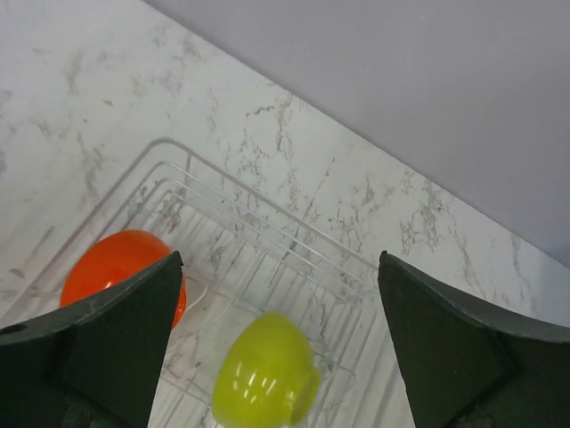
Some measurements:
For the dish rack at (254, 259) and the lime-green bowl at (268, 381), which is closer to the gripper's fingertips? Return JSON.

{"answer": "lime-green bowl"}

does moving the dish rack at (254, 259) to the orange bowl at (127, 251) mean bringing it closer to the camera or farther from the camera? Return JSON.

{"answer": "closer"}

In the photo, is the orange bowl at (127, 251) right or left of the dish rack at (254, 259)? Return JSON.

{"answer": "left"}

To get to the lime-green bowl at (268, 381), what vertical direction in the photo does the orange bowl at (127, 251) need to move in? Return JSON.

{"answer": "down"}

